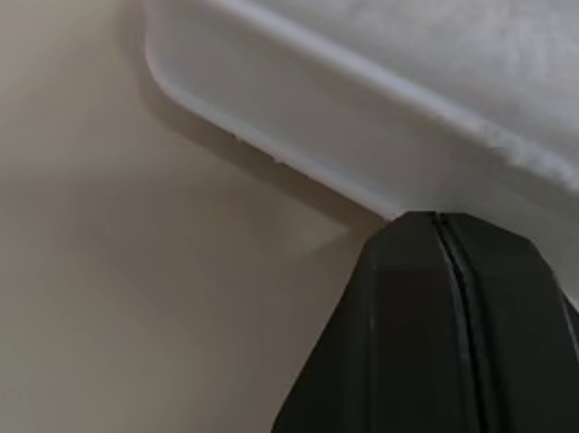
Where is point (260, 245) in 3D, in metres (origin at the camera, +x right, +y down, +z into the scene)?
(-0.003, 0.004, 0.112)

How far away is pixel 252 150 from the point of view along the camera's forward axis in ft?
0.39

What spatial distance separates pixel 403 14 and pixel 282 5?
13mm

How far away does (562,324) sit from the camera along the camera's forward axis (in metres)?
0.07

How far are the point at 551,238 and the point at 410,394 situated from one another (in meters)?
0.03

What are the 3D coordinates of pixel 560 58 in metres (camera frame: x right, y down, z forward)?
(0.028, -0.016, 0.086)

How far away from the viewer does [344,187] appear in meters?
0.10

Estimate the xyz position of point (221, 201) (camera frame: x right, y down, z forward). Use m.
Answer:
(-0.009, -0.002, 0.116)

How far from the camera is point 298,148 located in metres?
0.11

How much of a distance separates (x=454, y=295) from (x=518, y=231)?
0.79 inches

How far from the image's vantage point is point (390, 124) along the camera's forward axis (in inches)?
3.63

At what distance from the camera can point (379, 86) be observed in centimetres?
9.0

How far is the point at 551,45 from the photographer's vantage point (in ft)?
0.29

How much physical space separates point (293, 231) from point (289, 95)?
0.02 m

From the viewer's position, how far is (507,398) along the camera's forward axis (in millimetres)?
62

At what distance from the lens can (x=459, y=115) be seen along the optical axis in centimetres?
8.7
